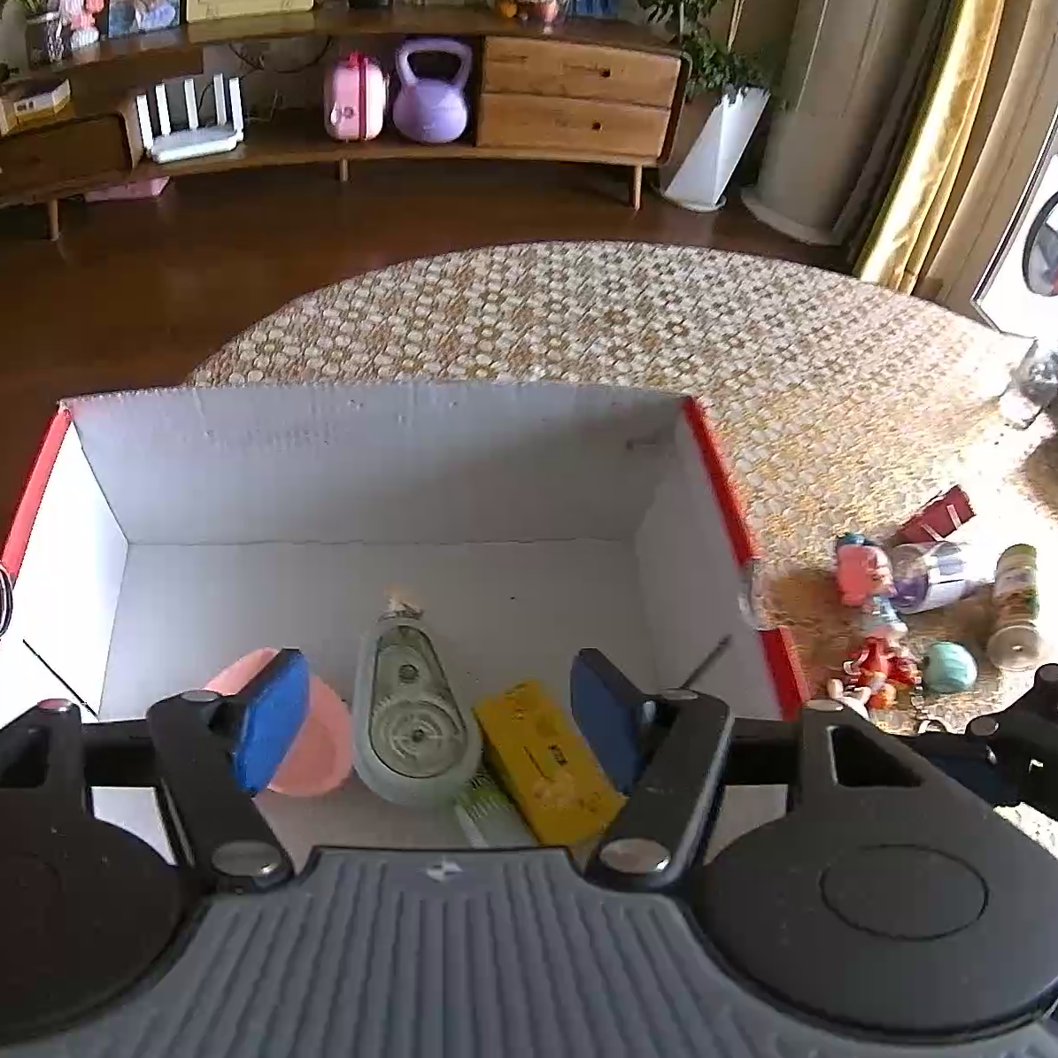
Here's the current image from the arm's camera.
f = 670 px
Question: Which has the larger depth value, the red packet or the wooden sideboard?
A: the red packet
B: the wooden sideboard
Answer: B

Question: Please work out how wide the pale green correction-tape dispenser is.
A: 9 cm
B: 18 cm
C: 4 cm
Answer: C

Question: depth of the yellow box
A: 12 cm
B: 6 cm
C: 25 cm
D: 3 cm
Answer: C

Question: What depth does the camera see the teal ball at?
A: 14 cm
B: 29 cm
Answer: B

